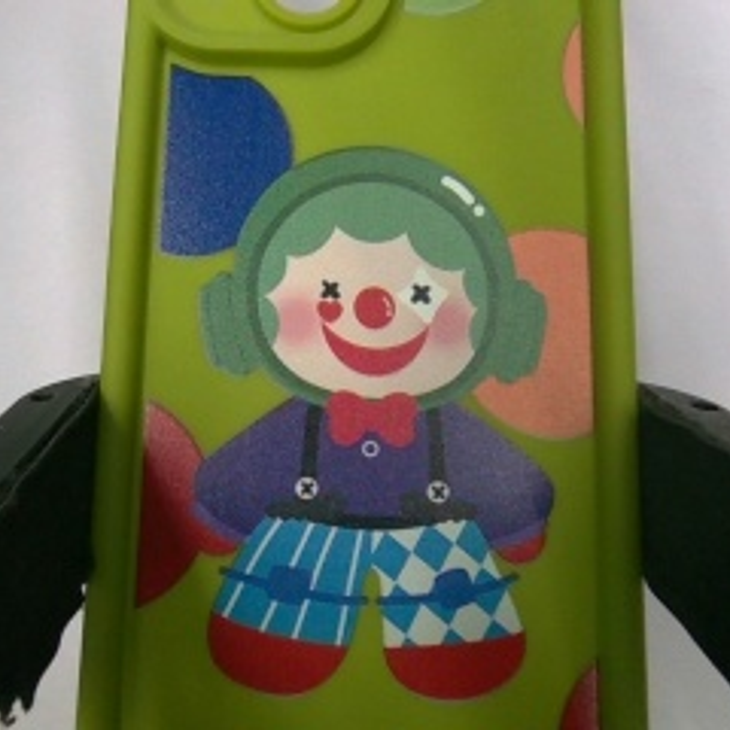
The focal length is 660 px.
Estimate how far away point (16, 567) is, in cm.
6.4
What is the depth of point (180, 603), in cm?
7.7
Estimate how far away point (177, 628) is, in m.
0.08
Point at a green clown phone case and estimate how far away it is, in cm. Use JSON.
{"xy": [369, 570], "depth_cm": 7.8}
